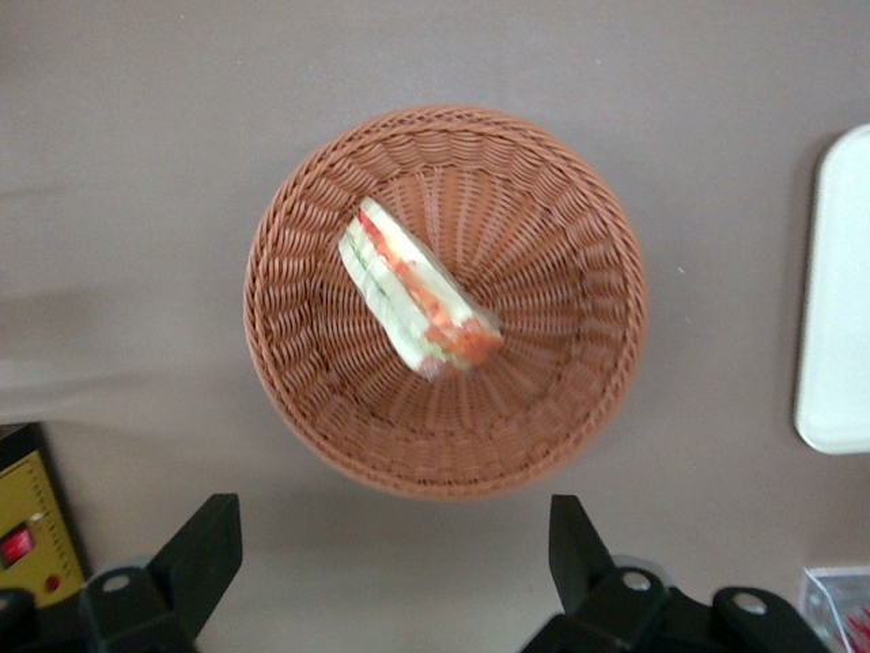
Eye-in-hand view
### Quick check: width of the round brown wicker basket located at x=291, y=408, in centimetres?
28.9

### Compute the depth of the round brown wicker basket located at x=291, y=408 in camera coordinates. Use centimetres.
40.5

